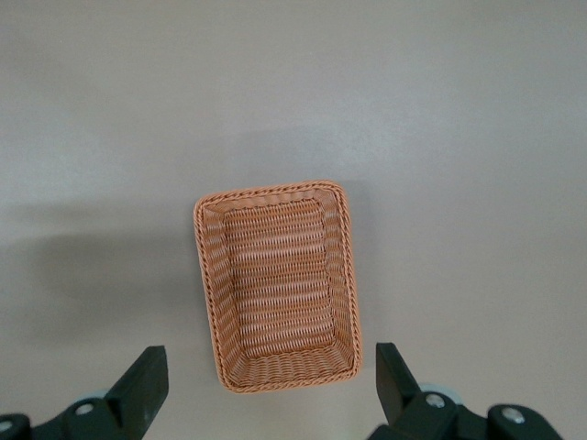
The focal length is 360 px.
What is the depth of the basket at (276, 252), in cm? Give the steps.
Physical size ≈ 33.9 cm
Edge pixels: (267, 187), (294, 387)
Size in pixels = √((294 - 267)² + (387 - 187)²) = 202 px
Distance from the camera = focal length × physical size / size in pixels = 360 × 33.9 / 202 = 60.4 cm
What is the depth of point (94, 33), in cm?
58.1
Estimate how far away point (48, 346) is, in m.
0.644
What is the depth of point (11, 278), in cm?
62.9
